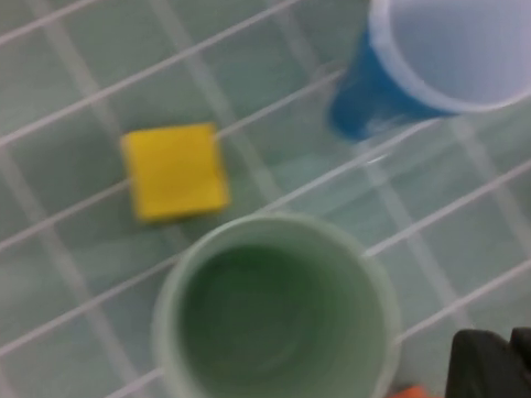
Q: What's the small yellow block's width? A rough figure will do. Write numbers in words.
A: Four centimetres.
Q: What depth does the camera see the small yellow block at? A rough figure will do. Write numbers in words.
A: Twenty-eight centimetres.
